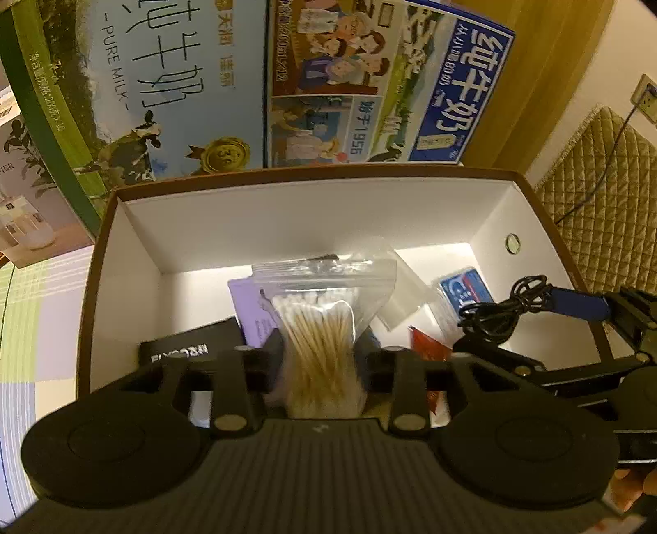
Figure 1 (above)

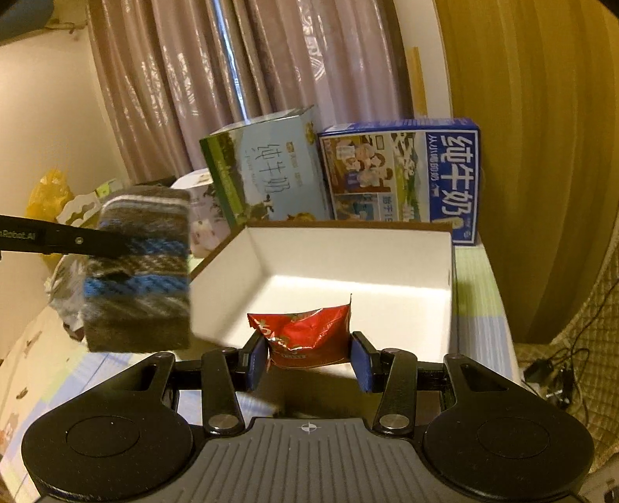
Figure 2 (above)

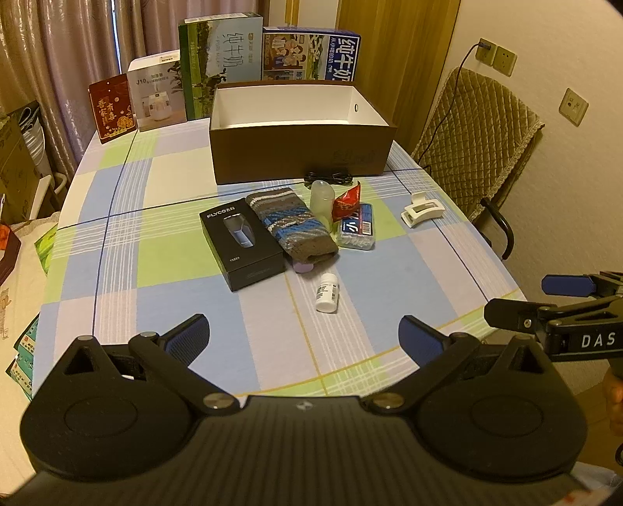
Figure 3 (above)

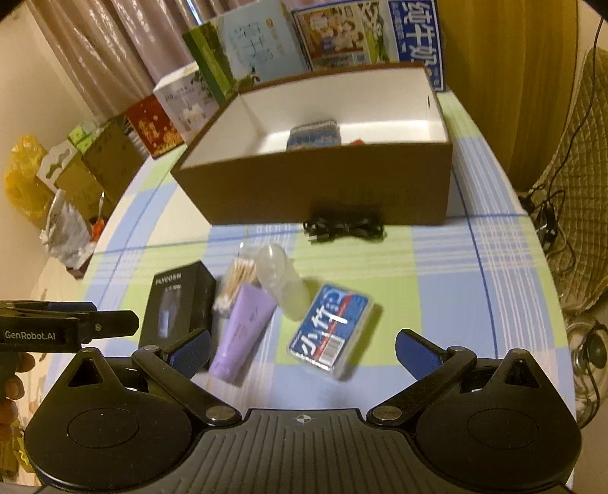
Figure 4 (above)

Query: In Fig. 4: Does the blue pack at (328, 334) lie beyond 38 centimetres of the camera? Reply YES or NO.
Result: NO
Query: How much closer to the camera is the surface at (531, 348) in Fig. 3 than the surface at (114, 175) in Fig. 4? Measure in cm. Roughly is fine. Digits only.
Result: 104
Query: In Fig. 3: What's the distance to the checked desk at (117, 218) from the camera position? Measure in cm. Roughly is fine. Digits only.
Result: 45
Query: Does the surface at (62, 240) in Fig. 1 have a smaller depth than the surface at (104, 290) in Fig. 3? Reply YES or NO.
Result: YES
